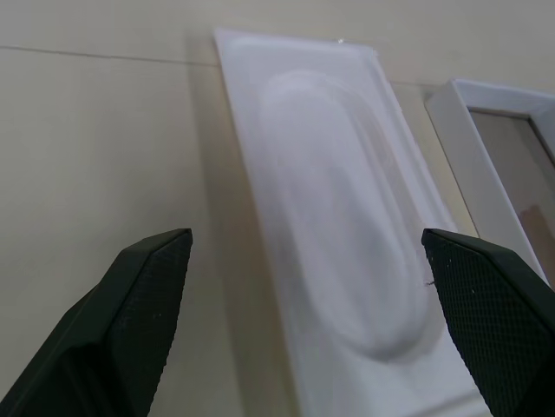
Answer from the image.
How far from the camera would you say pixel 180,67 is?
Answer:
Estimated at 157 mm.
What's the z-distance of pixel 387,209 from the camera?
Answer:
Its depth is about 164 mm.
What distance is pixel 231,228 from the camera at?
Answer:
The depth is 131 mm.
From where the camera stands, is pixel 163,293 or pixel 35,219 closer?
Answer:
The nearer one is pixel 163,293.
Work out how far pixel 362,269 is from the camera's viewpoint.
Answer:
Approximately 146 mm.
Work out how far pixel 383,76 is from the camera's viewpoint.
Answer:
I'd estimate 203 mm.
